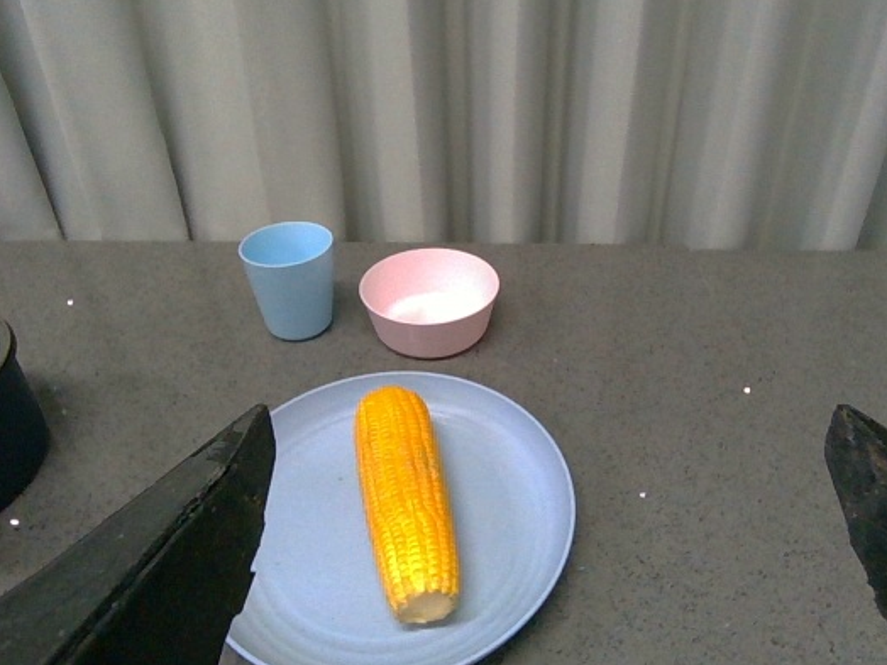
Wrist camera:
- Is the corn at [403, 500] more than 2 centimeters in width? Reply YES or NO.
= YES
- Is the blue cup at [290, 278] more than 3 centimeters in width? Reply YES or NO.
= YES
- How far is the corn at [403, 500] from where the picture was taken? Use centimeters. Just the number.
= 37.7
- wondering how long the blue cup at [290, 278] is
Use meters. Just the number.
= 0.105
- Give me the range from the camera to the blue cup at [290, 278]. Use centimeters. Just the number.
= 54.0
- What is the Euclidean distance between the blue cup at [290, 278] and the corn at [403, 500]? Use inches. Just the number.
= 9.1
